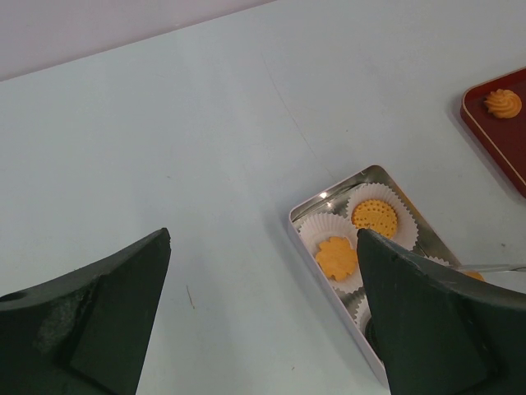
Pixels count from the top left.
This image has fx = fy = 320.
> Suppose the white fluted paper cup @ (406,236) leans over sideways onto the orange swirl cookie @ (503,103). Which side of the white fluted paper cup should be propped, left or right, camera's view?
right
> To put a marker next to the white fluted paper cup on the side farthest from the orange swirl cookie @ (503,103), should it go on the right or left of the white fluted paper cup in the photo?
left
